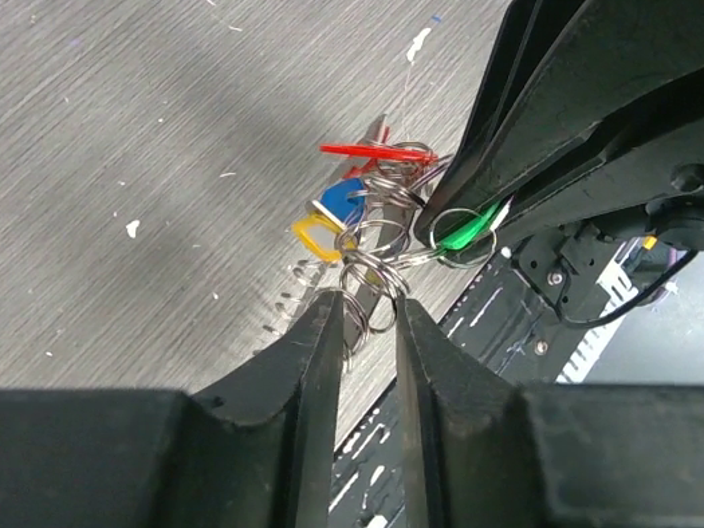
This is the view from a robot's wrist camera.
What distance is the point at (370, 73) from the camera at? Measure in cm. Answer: 36.7
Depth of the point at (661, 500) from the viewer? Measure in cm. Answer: 3.0
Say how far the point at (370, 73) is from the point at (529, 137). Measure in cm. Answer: 27.8
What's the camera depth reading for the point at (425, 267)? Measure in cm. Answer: 37.8
